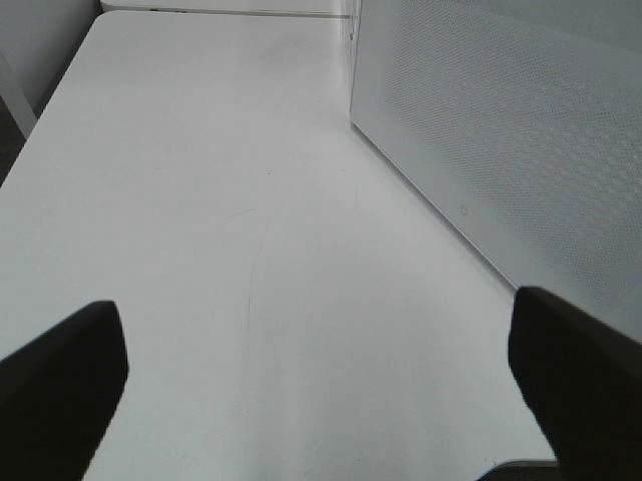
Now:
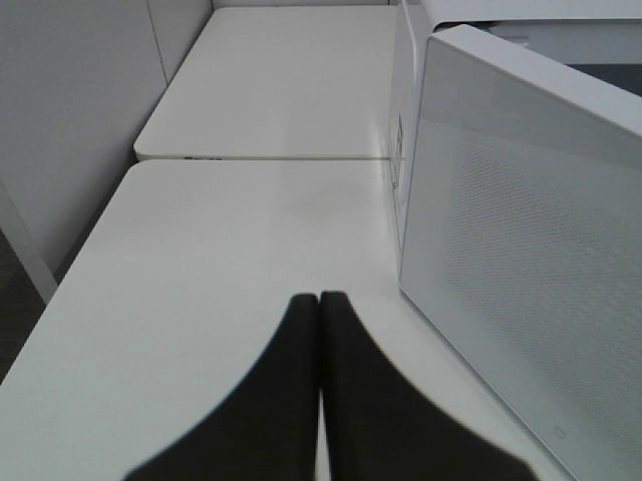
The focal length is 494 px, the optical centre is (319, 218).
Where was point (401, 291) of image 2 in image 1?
[352, 123]
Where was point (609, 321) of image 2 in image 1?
[501, 102]
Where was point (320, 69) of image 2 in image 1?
out of view
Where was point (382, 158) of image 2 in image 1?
[342, 16]
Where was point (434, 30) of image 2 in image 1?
out of view
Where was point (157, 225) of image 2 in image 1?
[129, 67]
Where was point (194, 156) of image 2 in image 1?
[159, 8]
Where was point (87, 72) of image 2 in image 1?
out of view
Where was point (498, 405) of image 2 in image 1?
[421, 203]
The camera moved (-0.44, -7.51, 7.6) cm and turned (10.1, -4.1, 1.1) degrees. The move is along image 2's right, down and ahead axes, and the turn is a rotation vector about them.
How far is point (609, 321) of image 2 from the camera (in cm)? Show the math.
In image 1: (501, 102)
Lens distortion: small
Without the rotation = (501, 102) rotated by (-10.1, 4.1, -1.1) degrees = (535, 185)
Disparity in y = 185 − 321 = -136 px
Pixels from centre = 185 − 218 = -33 px
Depth = (focal length × move down − pixels from centre × move ahead) / disparity = (494 × (-7.51) − (-33) × 7.6) / (-136) = (-3709.94 − (-250.8)) / (-136) = -3459.14 / (-136) = 25.4 cm
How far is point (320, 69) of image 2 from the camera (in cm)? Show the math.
In image 1: out of view, so can't triangulate
Depth by eye ≈ 82.6 cm
